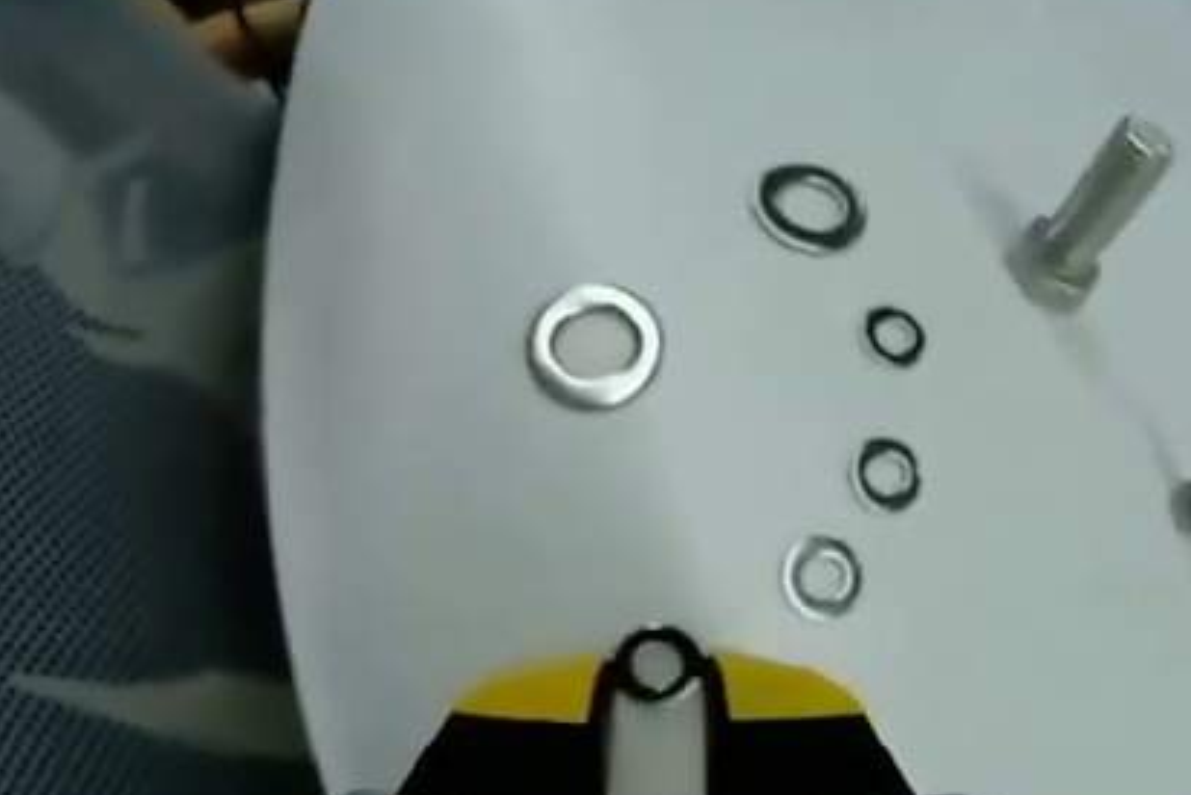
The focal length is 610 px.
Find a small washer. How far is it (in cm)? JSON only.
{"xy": [588, 391], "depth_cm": 15.6}
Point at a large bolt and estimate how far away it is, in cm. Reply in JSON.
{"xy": [1056, 258], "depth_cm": 15.5}
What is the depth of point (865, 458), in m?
0.15
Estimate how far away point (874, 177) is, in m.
0.19
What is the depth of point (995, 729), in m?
0.12
